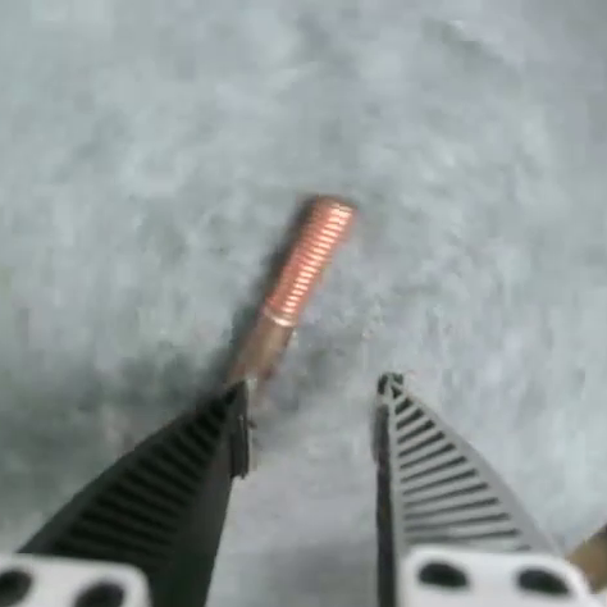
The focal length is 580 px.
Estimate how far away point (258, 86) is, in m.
0.121
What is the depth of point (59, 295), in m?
0.141
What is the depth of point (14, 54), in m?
0.122
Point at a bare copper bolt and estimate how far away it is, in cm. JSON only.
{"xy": [324, 229], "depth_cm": 12.8}
